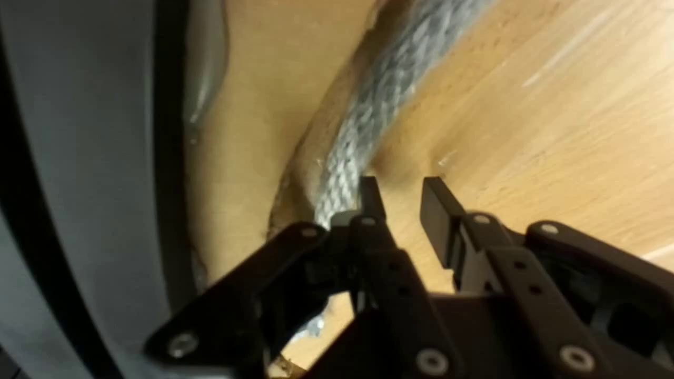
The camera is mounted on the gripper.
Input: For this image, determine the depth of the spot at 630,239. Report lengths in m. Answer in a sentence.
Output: The camera is separated from the spot at 630,239 by 0.196 m.
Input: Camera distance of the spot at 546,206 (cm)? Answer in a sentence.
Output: The z-distance from the camera to the spot at 546,206 is 18.8 cm.
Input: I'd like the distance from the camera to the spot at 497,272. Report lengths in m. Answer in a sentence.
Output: The spot at 497,272 is at a depth of 0.097 m.
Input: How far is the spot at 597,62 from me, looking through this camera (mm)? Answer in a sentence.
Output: From the viewpoint of this photo, the spot at 597,62 is 150 mm away.
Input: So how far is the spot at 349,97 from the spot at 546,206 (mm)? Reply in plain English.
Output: Straight-line distance, the spot at 349,97 to the spot at 546,206: 113 mm.
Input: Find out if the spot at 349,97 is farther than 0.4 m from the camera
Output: no
